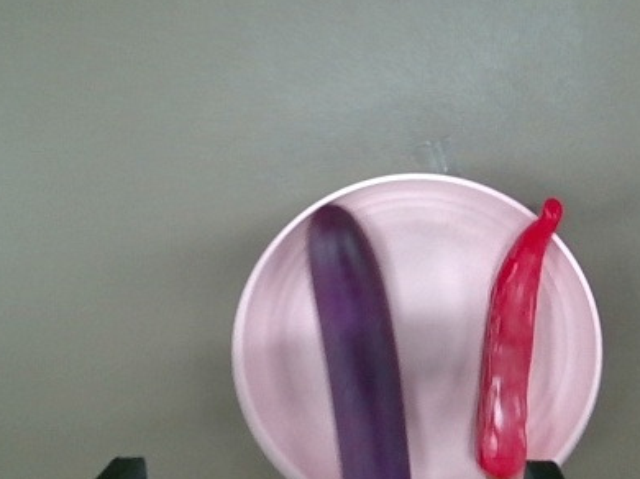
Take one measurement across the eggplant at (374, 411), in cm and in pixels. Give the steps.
True size ≈ 3.7 cm
Opposite edges: (333, 417), (403, 407)
Size in pixels = sqrt((403 - 333)^2 + (417 - 407)^2) = 71 px
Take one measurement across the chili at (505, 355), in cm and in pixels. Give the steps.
True size ≈ 2.5 cm
Opposite edges: (483, 352), (530, 359)
Size in pixels = sqrt((530 - 483)^2 + (359 - 352)^2) = 48 px
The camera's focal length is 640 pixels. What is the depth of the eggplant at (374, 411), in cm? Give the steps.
Depth = focal length * true size / size in pixels = 640 * 3.7 / 71 = 33.4 cm
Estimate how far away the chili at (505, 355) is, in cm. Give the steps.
Depth = focal length * true size / size in pixels = 640 * 2.5 / 48 = 33.3 cm
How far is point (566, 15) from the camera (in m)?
0.337
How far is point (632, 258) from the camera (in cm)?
35.4
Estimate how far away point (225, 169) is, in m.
0.355
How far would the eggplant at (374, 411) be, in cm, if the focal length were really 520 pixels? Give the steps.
Depth = focal length * true size / size in pixels = 520 * 3.7 / 71 = 27.1 cm
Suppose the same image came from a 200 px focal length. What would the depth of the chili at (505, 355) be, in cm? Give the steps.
Depth = focal length * true size / size in pixels = 200 * 2.5 / 48 = 10.4 cm
